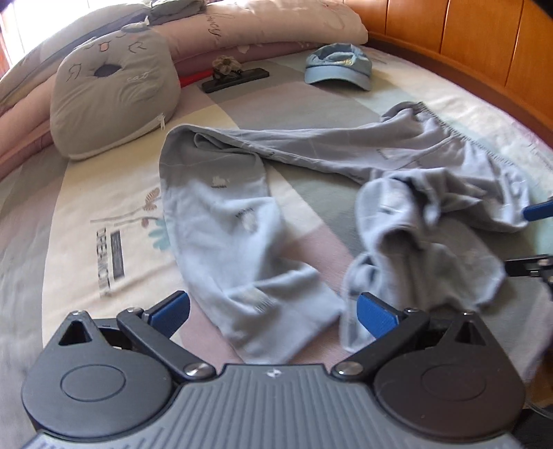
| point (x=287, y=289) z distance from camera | 7.9 in |
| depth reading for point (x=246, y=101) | 18.0 in |
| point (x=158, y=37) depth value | 16.3 in |
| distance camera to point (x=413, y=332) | 3.0 in |
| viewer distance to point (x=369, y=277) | 7.4 in |
